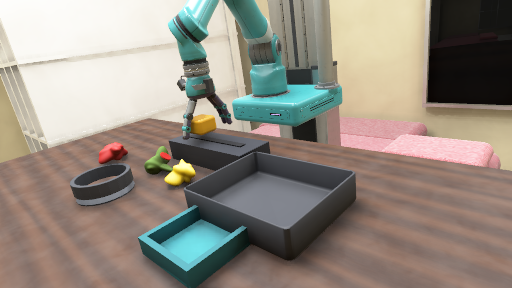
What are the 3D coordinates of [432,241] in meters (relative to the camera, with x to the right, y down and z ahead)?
(0.218, 0.121, 0.388)

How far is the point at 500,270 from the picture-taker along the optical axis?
33.3 cm

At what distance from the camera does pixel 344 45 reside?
2.518 metres

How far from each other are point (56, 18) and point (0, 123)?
4.472 ft

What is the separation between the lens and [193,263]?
14.51 inches

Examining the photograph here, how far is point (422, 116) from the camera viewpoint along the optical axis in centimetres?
229.4

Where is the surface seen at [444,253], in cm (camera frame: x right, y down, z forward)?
(22.0, 12.8, 36.7)

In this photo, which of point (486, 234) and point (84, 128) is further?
point (84, 128)

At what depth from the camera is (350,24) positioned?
2430 mm

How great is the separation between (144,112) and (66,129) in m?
0.548

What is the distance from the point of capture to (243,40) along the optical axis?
10.615 feet

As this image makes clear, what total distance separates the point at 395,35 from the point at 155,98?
184.4 cm

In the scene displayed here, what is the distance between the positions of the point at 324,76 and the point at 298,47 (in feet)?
0.658

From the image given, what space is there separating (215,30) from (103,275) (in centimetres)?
266.6

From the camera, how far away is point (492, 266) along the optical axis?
339 millimetres

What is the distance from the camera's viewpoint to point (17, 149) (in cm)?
279.1

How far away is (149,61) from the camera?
2387mm

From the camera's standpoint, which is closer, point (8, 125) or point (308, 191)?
point (308, 191)

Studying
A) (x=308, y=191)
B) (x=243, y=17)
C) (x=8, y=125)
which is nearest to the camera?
(x=308, y=191)

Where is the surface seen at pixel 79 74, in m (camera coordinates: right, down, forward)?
(-1.153, -0.454, 2.051)

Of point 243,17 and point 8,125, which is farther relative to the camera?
point 8,125

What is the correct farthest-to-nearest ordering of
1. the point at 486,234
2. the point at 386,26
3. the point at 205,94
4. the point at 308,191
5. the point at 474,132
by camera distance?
1. the point at 386,26
2. the point at 474,132
3. the point at 205,94
4. the point at 308,191
5. the point at 486,234

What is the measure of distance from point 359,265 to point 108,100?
7.274 ft
